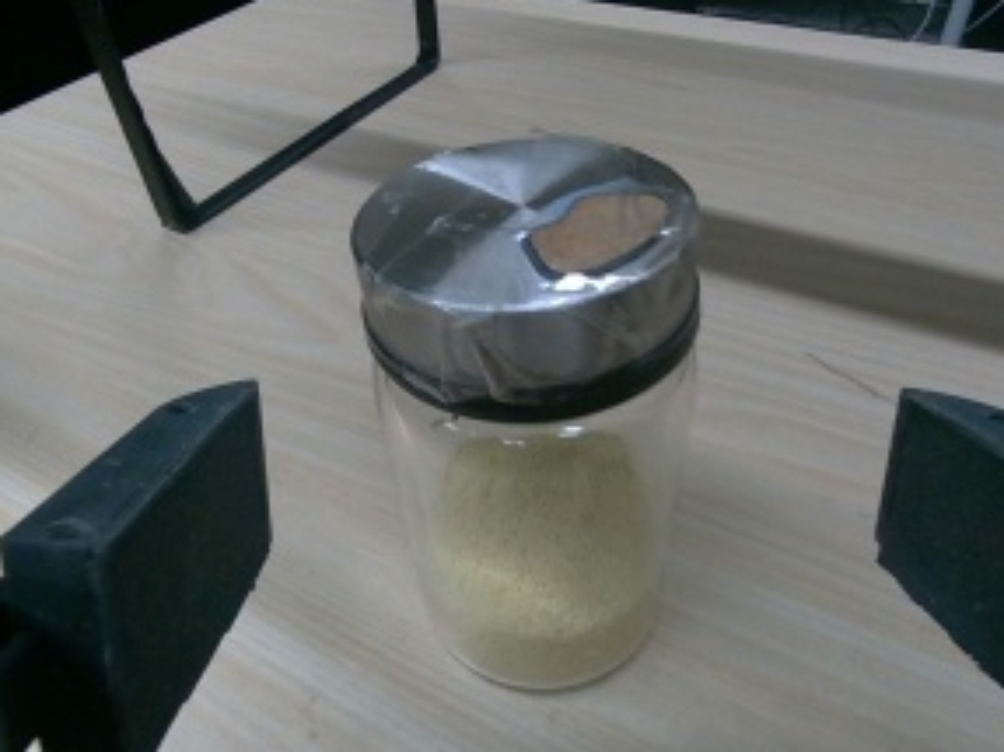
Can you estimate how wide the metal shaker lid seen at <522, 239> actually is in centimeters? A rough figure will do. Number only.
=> 5
